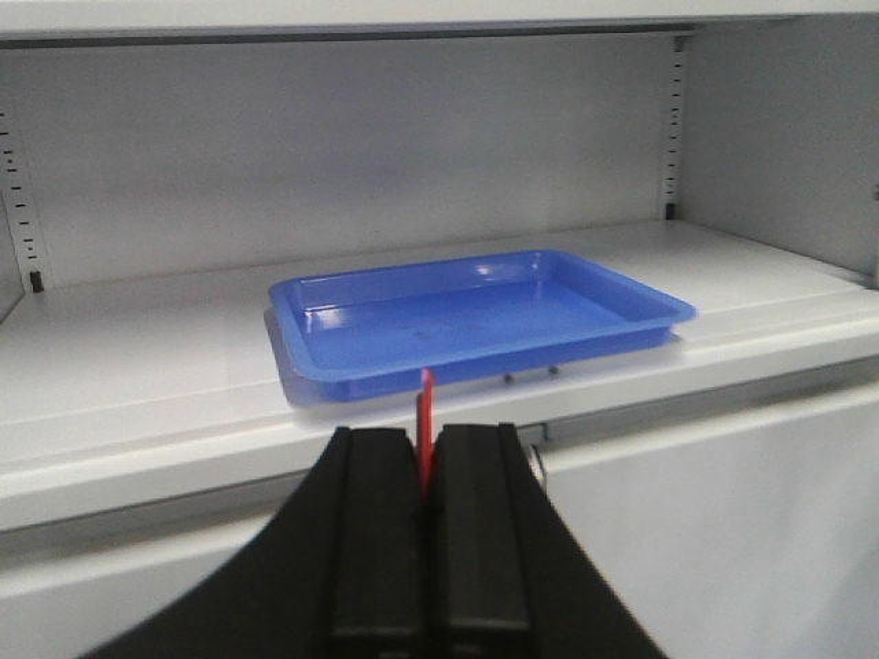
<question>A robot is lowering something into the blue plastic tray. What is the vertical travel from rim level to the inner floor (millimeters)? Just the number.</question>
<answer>33</answer>
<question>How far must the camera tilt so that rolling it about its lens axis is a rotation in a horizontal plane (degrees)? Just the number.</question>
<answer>68</answer>
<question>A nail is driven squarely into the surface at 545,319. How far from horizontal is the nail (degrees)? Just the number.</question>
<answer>89</answer>
